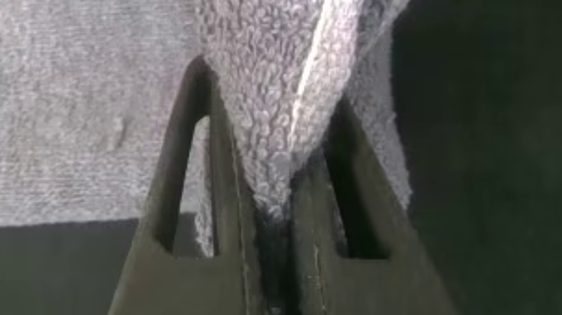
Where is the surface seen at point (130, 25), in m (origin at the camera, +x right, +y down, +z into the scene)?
(-0.054, -0.048, 0.210)

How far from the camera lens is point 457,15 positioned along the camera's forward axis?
21.0cm

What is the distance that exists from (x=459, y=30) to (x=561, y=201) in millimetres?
68

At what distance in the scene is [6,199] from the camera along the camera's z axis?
8.89 inches

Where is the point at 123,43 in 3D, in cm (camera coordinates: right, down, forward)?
(-5.7, -4.1, 21.1)

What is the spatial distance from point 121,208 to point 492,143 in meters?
0.135

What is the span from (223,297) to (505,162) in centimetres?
16.2

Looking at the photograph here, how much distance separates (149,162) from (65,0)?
2.63 inches

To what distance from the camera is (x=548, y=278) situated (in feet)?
0.741

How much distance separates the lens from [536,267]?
0.739 ft

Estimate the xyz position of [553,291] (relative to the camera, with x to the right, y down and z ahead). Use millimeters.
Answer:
(93, 46, 226)

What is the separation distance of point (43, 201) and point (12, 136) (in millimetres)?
28

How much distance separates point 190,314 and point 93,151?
0.154m

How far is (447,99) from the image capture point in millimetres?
216

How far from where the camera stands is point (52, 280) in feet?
0.780

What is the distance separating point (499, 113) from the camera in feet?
0.707

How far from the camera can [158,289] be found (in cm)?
8.2

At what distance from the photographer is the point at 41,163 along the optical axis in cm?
22.2
